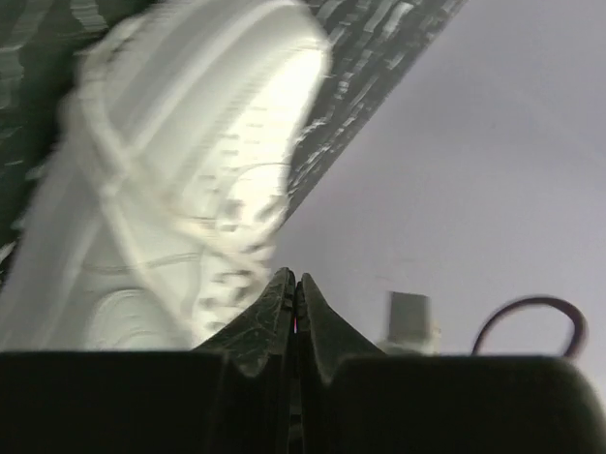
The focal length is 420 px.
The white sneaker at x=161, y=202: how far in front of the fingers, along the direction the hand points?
35 millimetres
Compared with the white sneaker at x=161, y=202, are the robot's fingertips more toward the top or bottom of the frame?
bottom
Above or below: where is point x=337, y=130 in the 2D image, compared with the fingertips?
above
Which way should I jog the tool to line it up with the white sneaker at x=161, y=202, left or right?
left
